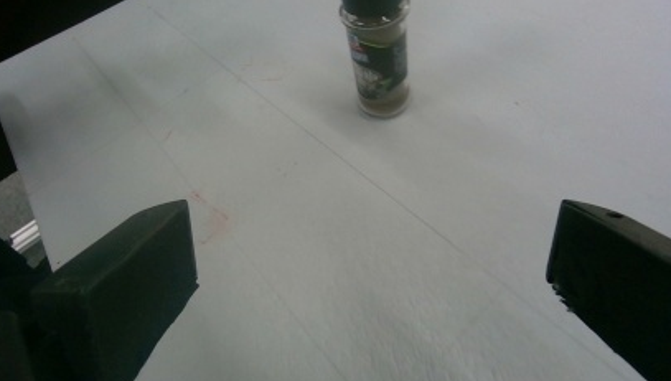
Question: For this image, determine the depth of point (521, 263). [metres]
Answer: I'd estimate 0.192 m.

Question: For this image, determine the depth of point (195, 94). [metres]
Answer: I'd estimate 0.329 m.

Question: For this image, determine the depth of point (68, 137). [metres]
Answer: I'd estimate 0.327 m.

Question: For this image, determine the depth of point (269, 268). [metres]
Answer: I'd estimate 0.219 m.

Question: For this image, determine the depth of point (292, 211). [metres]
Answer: I'd estimate 0.238 m.

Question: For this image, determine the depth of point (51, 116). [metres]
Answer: I'd estimate 0.351 m.

